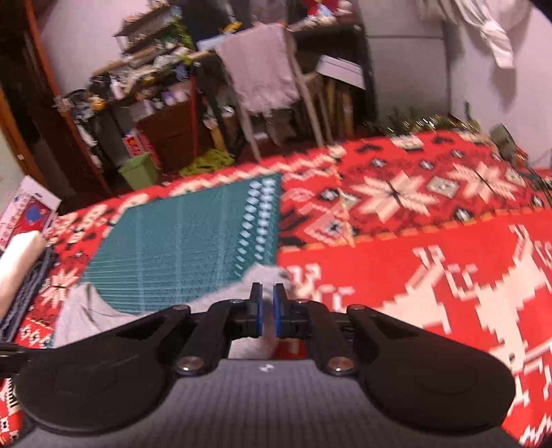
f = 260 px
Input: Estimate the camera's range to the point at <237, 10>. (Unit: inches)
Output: 46.8
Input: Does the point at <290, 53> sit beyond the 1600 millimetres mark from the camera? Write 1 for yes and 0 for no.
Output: 0
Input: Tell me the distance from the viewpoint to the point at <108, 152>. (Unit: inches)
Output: 81.5
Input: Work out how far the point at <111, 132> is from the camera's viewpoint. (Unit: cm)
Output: 196.3
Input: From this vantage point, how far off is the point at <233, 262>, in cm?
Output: 24.4
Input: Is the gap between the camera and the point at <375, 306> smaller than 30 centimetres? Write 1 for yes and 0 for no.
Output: 1
